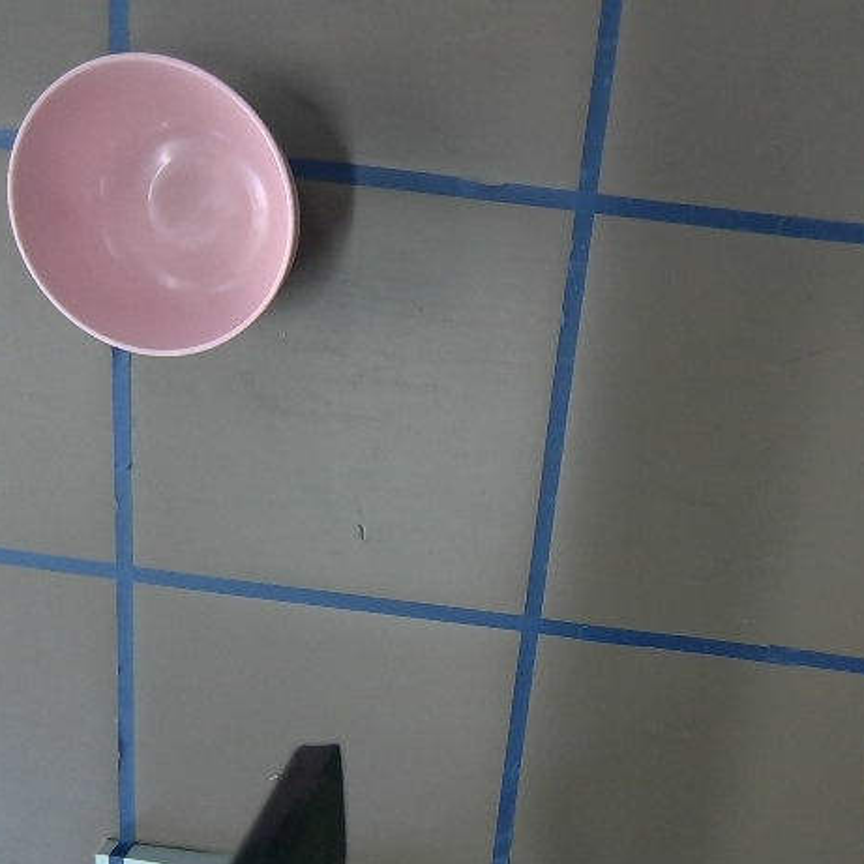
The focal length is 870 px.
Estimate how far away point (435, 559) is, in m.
0.50
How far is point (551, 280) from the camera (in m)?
0.45
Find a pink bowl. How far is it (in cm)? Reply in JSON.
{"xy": [152, 197], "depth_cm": 43.6}
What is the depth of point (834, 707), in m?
0.51
